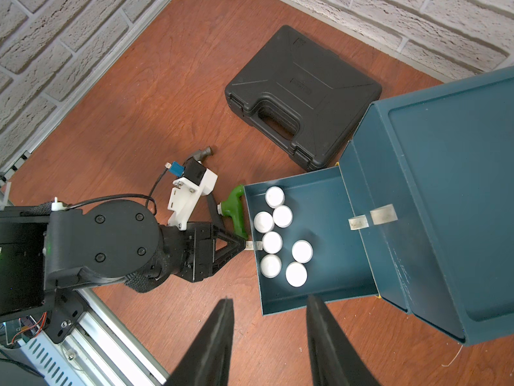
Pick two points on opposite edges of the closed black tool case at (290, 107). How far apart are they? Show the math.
Physical size ≈ 19.8 cm
Opposite edges: (268, 138), (332, 51)
Apparent size = sqrt((332 - 268)^2 + (138 - 51)^2) = 108 px
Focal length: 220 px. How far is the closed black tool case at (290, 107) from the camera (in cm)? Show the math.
Distance = focal length * physical size / apparent size = 220 * 19.8 / 108 = 40.3 cm
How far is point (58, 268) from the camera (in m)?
0.15
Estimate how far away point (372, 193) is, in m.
0.24
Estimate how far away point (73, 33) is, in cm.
52.1
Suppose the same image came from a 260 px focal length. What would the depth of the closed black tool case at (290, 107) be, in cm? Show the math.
Distance = focal length * physical size / apparent size = 260 * 19.8 / 108 = 47.7 cm
